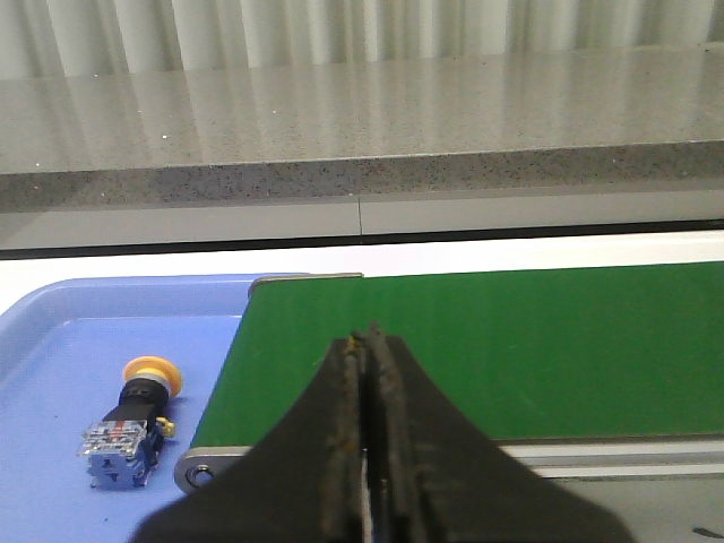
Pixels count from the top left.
The camera sees the spot at (312, 235) at a depth of 580 millimeters.
The camera's distance to the button at pixel (130, 417) comes out to 321 millimeters.
When the spot at (76, 483) and the blue tray at pixel (68, 341) are compared by camera distance, the farther is the blue tray at pixel (68, 341).
The depth of the spot at (258, 484) is 65 millimeters.
In this image, the depth of the spot at (263, 31) is roughly 952 millimeters.
The camera is separated from the spot at (664, 329) by 306 millimeters.
